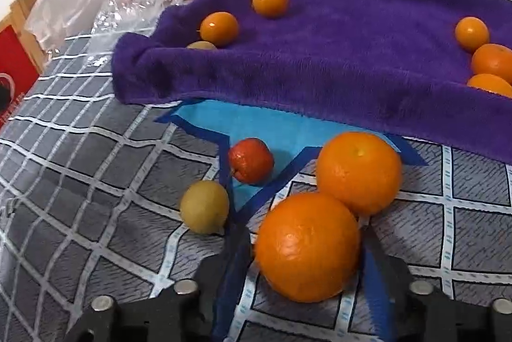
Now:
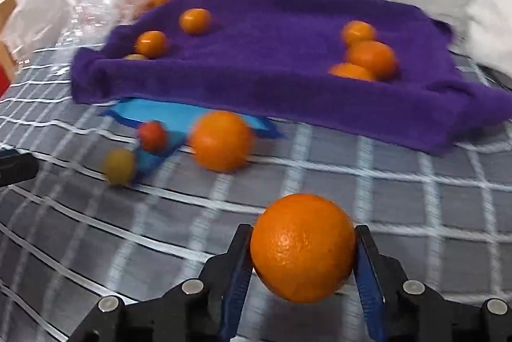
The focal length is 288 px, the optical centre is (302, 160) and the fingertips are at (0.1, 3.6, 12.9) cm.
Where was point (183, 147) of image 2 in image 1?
[297, 176]
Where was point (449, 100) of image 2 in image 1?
out of view
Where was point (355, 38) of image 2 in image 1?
[470, 37]
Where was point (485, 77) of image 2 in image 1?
out of view
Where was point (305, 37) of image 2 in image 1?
[402, 28]
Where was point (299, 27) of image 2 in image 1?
[390, 15]
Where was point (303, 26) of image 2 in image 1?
[395, 14]
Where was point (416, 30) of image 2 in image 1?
out of view
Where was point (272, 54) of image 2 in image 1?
[370, 47]
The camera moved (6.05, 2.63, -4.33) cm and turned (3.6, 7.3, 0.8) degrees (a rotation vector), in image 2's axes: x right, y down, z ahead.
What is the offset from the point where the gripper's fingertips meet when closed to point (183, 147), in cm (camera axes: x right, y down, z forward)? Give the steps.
Match in image 1: (297, 176)
Lens distortion: too large to triangulate
Estimated depth ~ 19.1 cm
Right of the camera ~ -8.4 cm
Down from the camera ~ -0.9 cm
From the fingertips = (right, down, depth) - fingertips = (-8.4, -0.9, 19.1) - (0.1, 3.6, 12.9) = (-8.5, -4.5, 6.2) cm
Between the fingers? no
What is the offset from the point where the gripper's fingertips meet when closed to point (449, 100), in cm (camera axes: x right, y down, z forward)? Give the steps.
Match in image 1: out of view, so can't triangulate
Estimated depth ~ 17.1 cm
Right of the camera ~ 9.7 cm
Down from the camera ~ -3.9 cm
From the fingertips = (right, down, depth) - fingertips = (9.7, -3.9, 17.1) - (0.1, 3.6, 12.9) = (9.6, -7.5, 4.2) cm
Between the fingers? no
